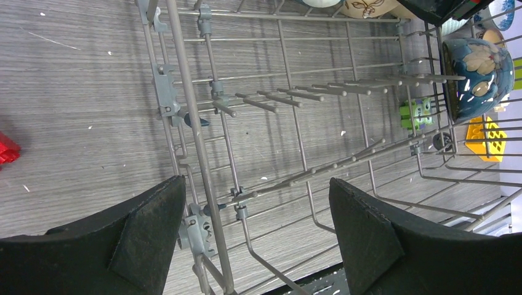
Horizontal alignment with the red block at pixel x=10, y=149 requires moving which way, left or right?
left

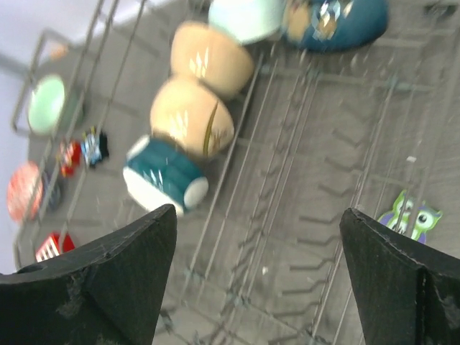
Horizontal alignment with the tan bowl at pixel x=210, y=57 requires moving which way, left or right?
left

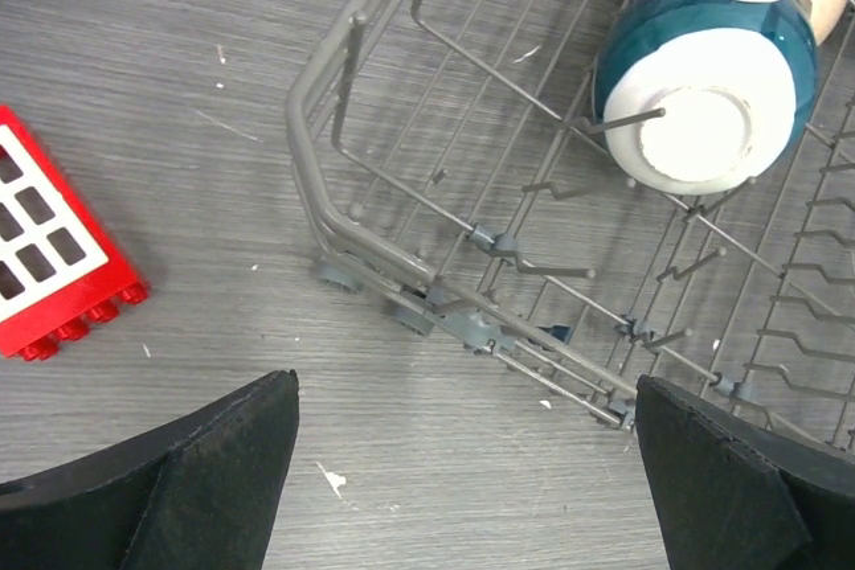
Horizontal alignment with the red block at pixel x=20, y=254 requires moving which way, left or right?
left

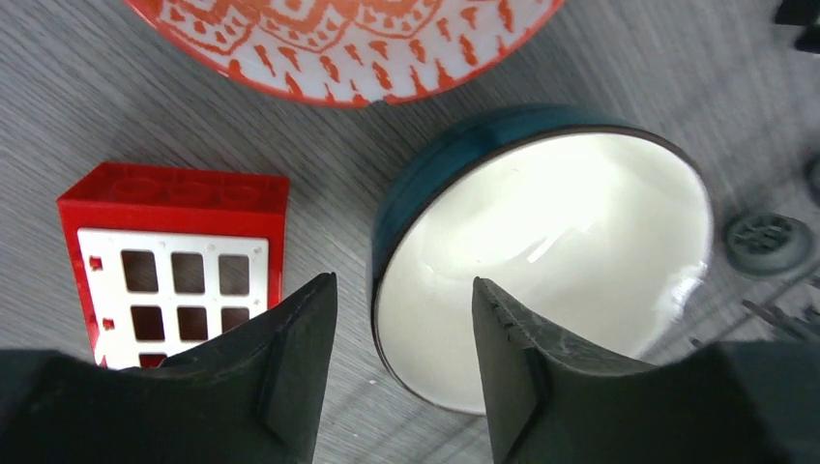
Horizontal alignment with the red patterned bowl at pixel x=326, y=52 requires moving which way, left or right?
left

